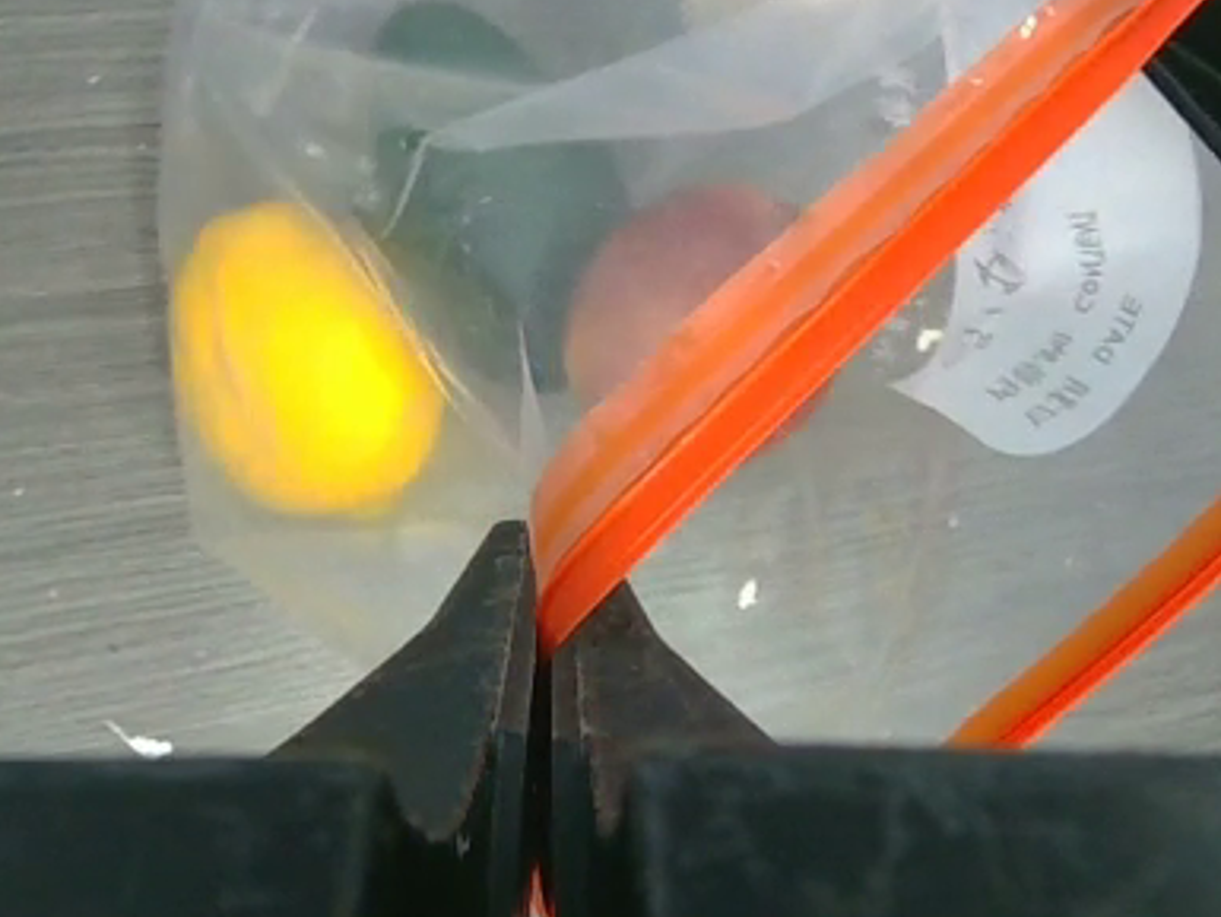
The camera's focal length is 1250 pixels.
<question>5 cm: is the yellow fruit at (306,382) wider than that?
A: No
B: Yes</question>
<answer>B</answer>
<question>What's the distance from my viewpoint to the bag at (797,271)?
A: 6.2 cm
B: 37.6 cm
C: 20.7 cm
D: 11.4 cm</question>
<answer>D</answer>
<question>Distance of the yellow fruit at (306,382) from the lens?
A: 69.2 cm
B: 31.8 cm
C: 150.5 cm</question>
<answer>B</answer>
